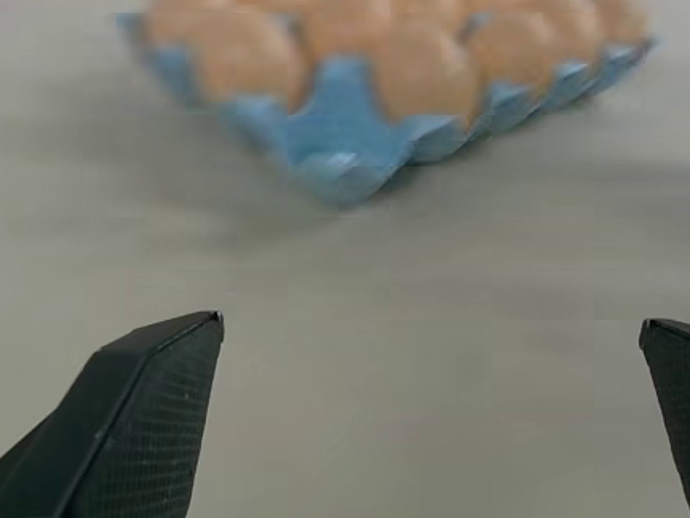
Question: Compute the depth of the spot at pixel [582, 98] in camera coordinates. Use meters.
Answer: 0.325 meters

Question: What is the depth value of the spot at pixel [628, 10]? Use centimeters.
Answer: 32.4 centimeters

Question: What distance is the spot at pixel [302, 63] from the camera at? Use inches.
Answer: 9.1 inches

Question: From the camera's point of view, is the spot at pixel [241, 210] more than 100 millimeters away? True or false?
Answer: true

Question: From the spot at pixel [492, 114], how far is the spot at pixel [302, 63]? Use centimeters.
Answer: 7.9 centimeters

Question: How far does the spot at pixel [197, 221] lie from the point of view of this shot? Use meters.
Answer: 0.211 meters

